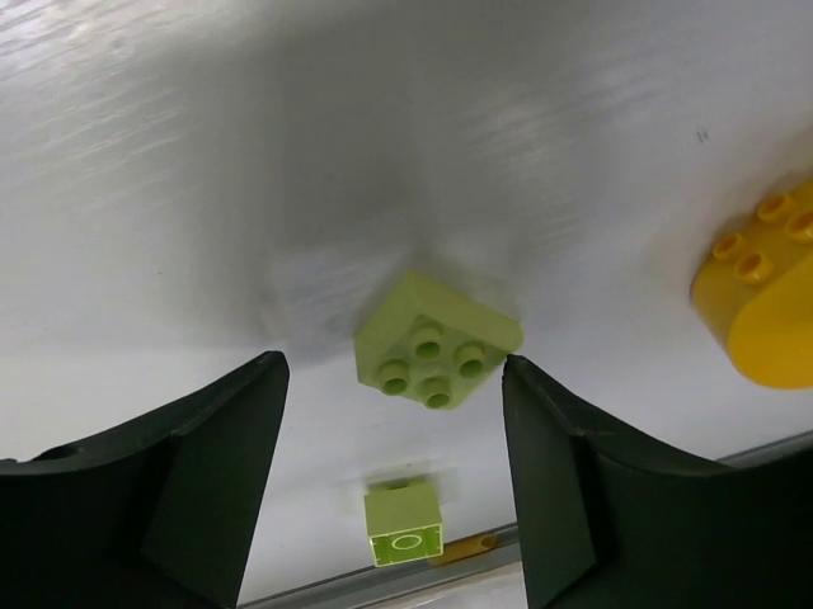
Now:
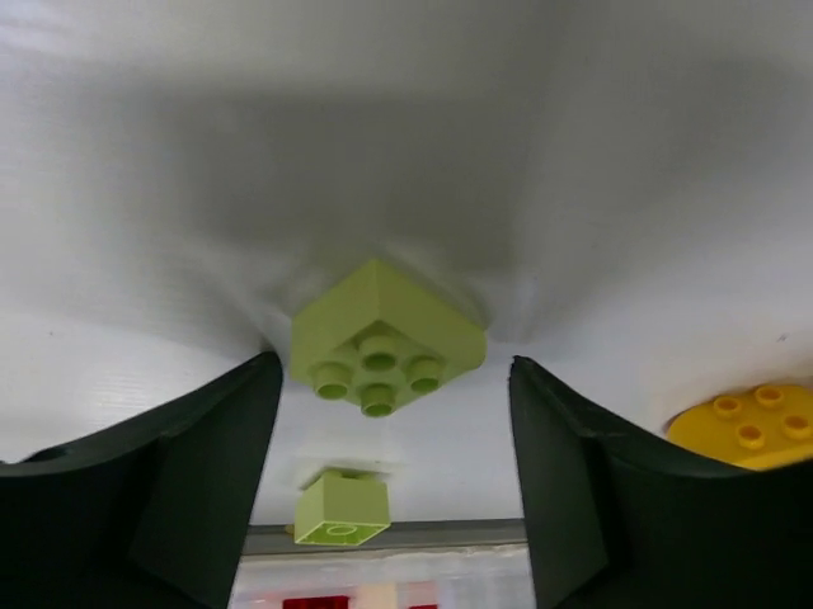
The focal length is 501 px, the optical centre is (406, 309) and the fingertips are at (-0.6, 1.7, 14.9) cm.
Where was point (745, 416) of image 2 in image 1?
[745, 248]
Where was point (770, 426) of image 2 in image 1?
[776, 242]
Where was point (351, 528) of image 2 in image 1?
[415, 538]
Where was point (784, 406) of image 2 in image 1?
[789, 211]
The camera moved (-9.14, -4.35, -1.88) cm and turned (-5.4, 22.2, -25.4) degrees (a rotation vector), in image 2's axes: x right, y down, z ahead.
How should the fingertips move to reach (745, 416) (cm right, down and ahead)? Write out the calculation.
Same point in image 1: (745, 248)
Lens distortion: small
With the camera's turn undone = (745, 248) rotated by (5.4, -22.2, 25.4) degrees = (521, 304)
Parallax in x = 521 - 745 = -224 px
Pixels from centre = 521 - 406 = 115 px
Depth = (focal length · move right - pixels from centre · move ahead) / parallax = (501 · (-9.14) - 115 · (-1.88)) / (-224) = (-4579.14 - (-216.2)) / (-224) = -4362.94 / (-224) = 19.5 cm
Right of the camera ≈ 13.4 cm
Down from the camera ≈ 4.3 cm
Offset = (right, down, depth) - fingertips = (13.4, 4.3, 19.5) - (-0.6, 1.7, 14.9) = (14.0, 2.6, 4.6) cm
Between the fingers? no
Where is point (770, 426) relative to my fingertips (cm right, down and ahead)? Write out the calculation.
Same point in image 1: (776, 242)
Lens distortion: small
With the camera's turn undone = (776, 242) rotated by (5.4, -22.2, 25.4) degrees = (542, 310)
Parallax in x = 542 - 770 = -228 px
Pixels from centre = 542 - 406 = 136 px
Depth = (focal length · move right - pixels from centre · move ahead) / parallax = (501 · (-9.14) - 136 · (-1.88)) / (-228) = (-4579.14 - (-255.68)) / (-228) = -4323.46 / (-228) = 19.0 cm
Right of the camera ≈ 14.0 cm
Down from the camera ≈ 4.5 cm
Offset = (right, down, depth) - fingertips = (14.0, 4.5, 19.0) - (-0.6, 1.7, 14.9) = (14.6, 2.8, 4.1) cm
Between the fingers? no
